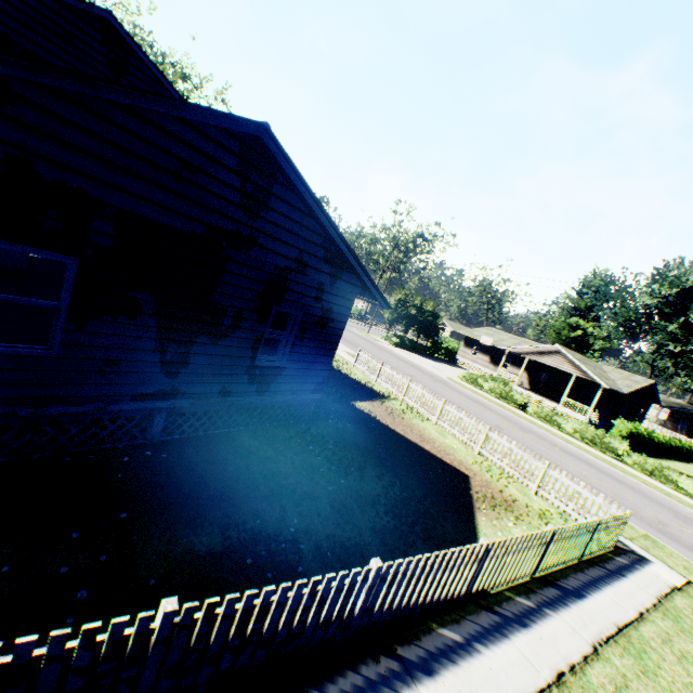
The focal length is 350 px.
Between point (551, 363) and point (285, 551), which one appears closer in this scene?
point (285, 551)

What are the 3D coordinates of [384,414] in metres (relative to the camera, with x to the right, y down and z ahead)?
(1.69, 2.97, 15.22)

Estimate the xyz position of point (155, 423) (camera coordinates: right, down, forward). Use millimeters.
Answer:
(-4018, 1628, 7285)

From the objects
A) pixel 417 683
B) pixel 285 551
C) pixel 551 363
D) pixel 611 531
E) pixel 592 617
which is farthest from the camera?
pixel 551 363

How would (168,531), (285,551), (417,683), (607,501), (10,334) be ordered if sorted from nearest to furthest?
(417,683)
(168,531)
(285,551)
(10,334)
(607,501)

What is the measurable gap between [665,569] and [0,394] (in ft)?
53.9

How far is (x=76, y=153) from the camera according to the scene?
15.8 feet

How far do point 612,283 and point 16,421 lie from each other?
34.0 metres

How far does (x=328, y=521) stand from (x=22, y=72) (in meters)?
8.00

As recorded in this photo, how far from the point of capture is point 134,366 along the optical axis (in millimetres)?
6520

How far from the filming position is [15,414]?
532 centimetres

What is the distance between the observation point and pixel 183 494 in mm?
6301

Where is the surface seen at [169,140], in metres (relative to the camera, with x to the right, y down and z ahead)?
(-2.86, -3.33, 5.59)

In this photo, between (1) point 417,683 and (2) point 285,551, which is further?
(2) point 285,551

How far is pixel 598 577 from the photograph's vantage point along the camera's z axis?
8.41 m

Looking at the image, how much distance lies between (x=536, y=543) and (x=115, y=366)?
29.2 ft

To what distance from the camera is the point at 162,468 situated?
6.77 metres

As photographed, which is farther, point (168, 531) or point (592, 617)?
point (592, 617)

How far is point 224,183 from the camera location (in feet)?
21.4

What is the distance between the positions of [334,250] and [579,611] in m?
9.68

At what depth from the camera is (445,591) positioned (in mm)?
5699

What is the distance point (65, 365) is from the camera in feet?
18.6

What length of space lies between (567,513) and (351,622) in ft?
33.4
